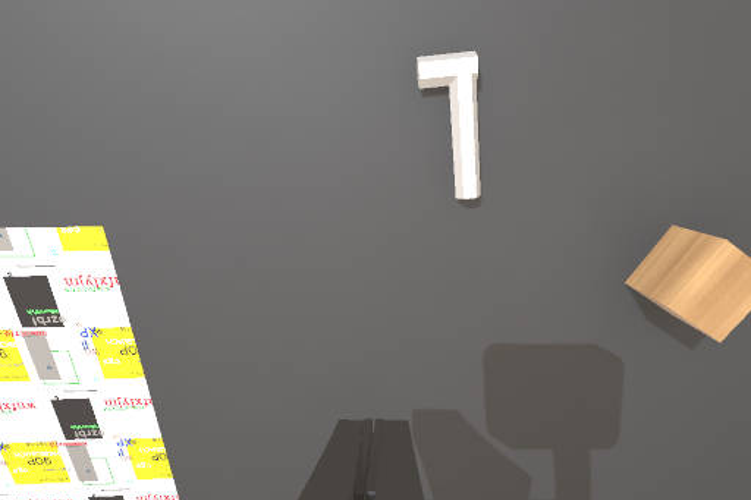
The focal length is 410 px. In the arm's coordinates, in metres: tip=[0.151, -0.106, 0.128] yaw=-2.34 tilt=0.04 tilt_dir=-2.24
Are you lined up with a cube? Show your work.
Cube: at (701, 280)
Where the gripper would land: (378, 340)
Error right in the picture: about 0.112 m
Error up in the picture: about 0.036 m
Picture right, in the arm's axes = (cos(yaw), sin(yaw)) = (cos(-2.34), sin(-2.34)) = (-0.696, -0.718)
Picture up, in the arm's axes = (-sin(yaw), cos(yaw)) = (0.718, -0.696)
Move = error right * picture right + error up * picture up = 0.112 * (-0.696, -0.718) + 0.036 * (0.718, -0.696) = (-0.052, -0.105) m
Goal = tip + move = (0.151, -0.106) + (-0.052, -0.105) = (0.099, -0.211) m
Distance to move = sqrt((-0.052)^2 + (-0.105)^2) = 0.117 m
Lined up (within 0.02 m)? 0.117 >= 0.02, so no
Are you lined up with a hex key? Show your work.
Hex key: at (461, 112)
Where the gripper would land: (378, 340)
Error right in the picture: about 0.028 m
Error up in the picture: about 0.088 m
Picture right, in the arm's axes = (cos(yaw), sin(yaw)) = (cos(-2.34), sin(-2.34)) = (-0.696, -0.718)
Picture up, in the arm's axes = (-sin(yaw), cos(yaw)) = (0.718, -0.696)
Move = error right * picture right + error up * picture up = 0.028 * (-0.696, -0.718) + 0.088 * (0.718, -0.696) = (0.044, -0.081) m
Goal = tip + move = (0.151, -0.106) + (0.044, -0.081) = (0.195, -0.187) m
Distance to move = sqrt(0.044^2 + (-0.081)^2) = 0.092 m
Lined up (within 0.02 m)? 0.092 >= 0.02, so no
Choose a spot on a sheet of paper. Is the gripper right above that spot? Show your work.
Sheet of paper: at (25, 483)
Where the gripper would land: (378, 340)
Error right in the picture: about -0.166 m
Error up in the picture: about -0.073 m
Picture right, in the arm's axes = (cos(yaw), sin(yaw)) = (cos(-2.34), sin(-2.34)) = (-0.696, -0.718)
Picture up, in the arm's axes = (-sin(yaw), cos(yaw)) = (0.718, -0.696)
Move = error right * picture right + error up * picture up = -0.166 * (-0.696, -0.718) + (-0.073) * (0.718, -0.696) = (0.063, 0.170) m
Goal = tip + move = (0.151, -0.106) + (0.063, 0.170) = (0.214, 0.064) m
Distance to move = sqrt(0.063^2 + 0.170^2) = 0.181 m
Lined up (within 0.02 m)? 0.181 >= 0.02, so no
